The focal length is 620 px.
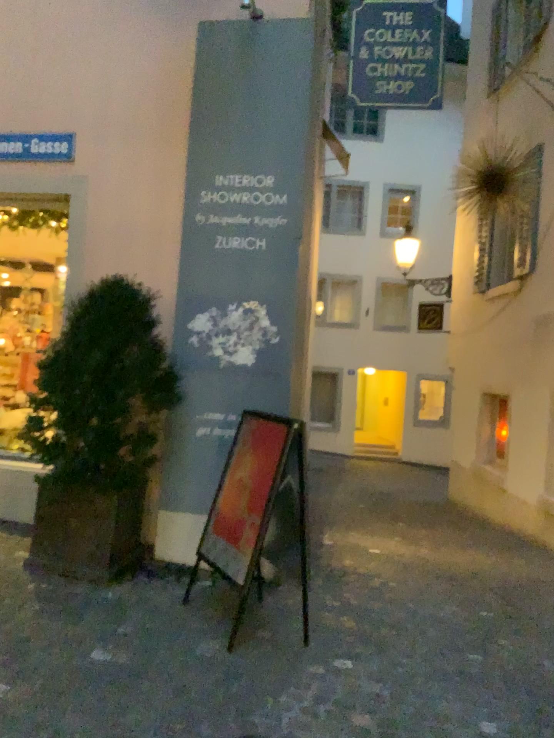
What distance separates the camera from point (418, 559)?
4.97 m

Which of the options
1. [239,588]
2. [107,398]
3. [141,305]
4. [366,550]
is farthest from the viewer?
[366,550]

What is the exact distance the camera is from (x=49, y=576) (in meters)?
3.52

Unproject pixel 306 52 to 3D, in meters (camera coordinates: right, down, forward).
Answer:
(0.21, -2.12, 4.23)

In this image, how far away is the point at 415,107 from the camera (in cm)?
469

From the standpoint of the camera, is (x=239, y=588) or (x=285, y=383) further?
(x=285, y=383)

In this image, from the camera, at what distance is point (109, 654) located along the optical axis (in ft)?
8.93

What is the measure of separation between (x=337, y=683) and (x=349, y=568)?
1.99m

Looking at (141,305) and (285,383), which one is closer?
(141,305)

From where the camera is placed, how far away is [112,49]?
175 inches

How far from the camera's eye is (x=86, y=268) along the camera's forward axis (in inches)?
173

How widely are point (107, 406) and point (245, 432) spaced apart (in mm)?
809

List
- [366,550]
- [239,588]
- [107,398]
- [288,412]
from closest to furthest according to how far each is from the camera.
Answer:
1. [239,588]
2. [107,398]
3. [288,412]
4. [366,550]

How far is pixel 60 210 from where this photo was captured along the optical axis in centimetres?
454

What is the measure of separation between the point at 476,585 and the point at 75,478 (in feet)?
9.79

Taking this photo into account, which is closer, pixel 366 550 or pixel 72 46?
pixel 72 46

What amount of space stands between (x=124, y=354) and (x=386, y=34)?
303cm

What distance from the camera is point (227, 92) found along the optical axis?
4.27 meters

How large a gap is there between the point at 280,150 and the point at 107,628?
311 centimetres

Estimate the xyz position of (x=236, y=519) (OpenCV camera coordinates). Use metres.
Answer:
(-0.21, 0.83, 3.23)

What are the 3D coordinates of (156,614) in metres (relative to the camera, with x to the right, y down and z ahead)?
(-0.62, 1.30, 3.16)

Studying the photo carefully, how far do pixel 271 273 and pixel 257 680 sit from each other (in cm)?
250

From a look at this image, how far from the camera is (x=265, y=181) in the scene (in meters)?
4.21
